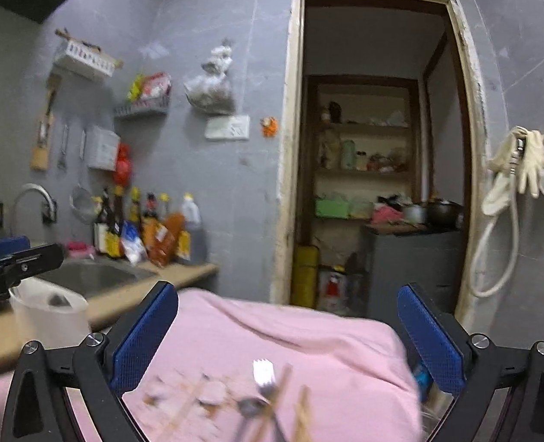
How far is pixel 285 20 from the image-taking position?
33.50 inches

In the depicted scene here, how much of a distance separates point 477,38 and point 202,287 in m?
1.512

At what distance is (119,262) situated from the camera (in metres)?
0.834

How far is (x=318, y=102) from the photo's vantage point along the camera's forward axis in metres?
2.092

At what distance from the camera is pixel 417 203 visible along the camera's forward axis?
5.838 feet

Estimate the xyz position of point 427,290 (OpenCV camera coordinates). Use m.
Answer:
(0.758, 0.351, 1.113)

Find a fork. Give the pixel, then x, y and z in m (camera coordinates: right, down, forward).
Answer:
(263, 376), at (-0.014, 0.225, 0.337)

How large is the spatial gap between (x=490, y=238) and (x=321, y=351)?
2.437ft

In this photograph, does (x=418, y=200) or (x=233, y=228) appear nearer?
(x=233, y=228)

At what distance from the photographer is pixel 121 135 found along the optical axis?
1.036m

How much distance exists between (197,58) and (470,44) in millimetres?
1154

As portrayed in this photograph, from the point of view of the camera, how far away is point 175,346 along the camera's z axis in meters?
0.389

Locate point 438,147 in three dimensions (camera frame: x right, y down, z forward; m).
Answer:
(1.155, -0.499, 1.527)

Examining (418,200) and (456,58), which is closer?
(456,58)

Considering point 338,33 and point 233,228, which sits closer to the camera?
point 233,228

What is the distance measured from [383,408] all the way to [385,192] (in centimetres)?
199.8

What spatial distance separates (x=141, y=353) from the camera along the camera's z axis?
3.00 inches

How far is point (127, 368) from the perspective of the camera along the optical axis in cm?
6.6
